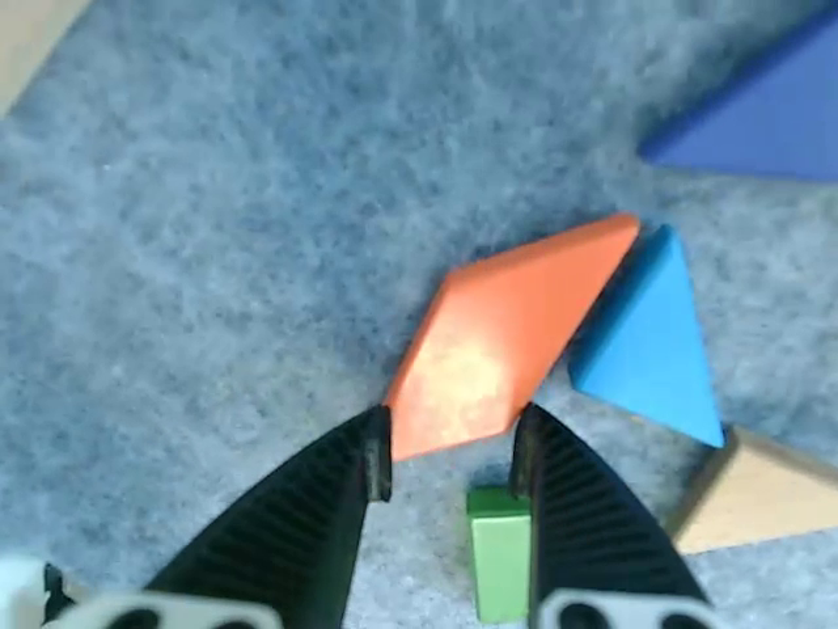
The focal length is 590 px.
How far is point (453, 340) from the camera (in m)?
0.114
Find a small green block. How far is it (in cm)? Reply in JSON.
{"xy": [498, 570], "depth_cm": 13.4}
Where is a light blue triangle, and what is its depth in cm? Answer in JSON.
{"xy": [648, 346], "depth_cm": 10.8}
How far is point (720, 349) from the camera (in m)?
0.118
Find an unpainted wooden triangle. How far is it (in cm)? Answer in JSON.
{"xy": [753, 498], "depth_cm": 12.0}
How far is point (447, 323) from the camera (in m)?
0.112
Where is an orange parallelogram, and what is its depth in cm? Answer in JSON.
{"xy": [504, 341], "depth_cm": 11.3}
